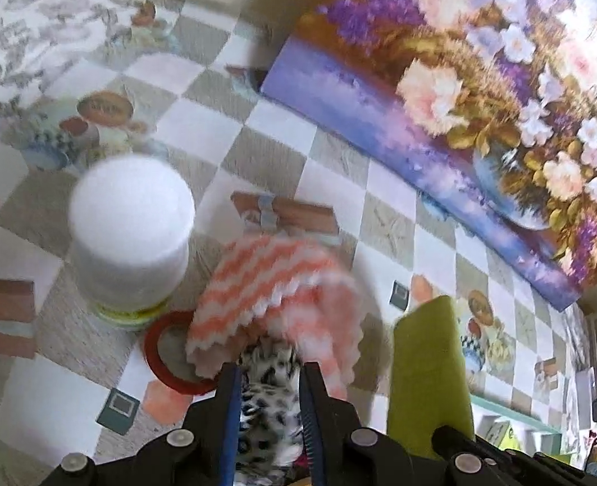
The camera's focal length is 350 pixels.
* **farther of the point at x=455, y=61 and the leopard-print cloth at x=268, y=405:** The point at x=455, y=61
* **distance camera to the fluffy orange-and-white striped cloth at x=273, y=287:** 183mm
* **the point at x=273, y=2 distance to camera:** 359mm
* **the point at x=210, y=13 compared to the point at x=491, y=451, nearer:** The point at x=491, y=451
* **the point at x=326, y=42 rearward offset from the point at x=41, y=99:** 71mm
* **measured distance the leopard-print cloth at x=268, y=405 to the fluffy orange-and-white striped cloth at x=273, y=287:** 67mm
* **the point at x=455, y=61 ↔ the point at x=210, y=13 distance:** 264mm
